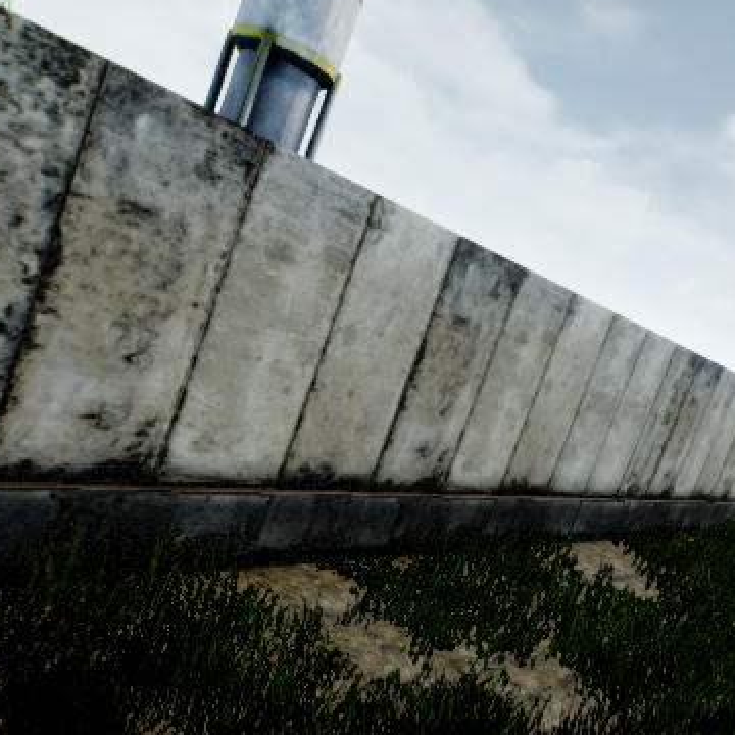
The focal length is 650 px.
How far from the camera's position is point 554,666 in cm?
655

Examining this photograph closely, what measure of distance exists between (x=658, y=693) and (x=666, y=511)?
26.0 ft

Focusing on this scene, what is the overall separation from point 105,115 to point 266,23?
21.7 meters

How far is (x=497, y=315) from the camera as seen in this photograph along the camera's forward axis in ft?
25.1

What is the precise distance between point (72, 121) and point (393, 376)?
12.2 ft

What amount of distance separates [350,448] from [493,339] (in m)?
2.23

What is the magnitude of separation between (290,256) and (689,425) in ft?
32.7

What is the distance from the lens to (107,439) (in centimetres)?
526

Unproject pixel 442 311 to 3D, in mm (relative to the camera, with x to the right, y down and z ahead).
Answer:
(838, -610, 7042)

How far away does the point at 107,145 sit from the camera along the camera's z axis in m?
4.56

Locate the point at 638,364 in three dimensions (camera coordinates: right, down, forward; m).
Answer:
(4.44, -0.05, 10.25)

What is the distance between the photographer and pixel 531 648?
21.1 ft

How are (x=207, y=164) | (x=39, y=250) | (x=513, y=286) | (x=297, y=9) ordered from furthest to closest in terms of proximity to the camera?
1. (x=297, y=9)
2. (x=513, y=286)
3. (x=207, y=164)
4. (x=39, y=250)

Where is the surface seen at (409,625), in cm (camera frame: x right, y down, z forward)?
(43, 247, 627)

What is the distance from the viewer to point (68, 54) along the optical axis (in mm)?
4252

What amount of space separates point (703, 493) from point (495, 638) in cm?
979

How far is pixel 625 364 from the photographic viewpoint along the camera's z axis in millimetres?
9992

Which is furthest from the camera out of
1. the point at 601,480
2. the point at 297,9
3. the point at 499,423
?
the point at 297,9

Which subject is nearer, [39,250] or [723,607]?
[39,250]

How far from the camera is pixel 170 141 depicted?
15.7ft

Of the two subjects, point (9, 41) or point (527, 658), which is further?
point (527, 658)

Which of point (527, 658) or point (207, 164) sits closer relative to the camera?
point (207, 164)

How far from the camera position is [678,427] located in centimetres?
1213
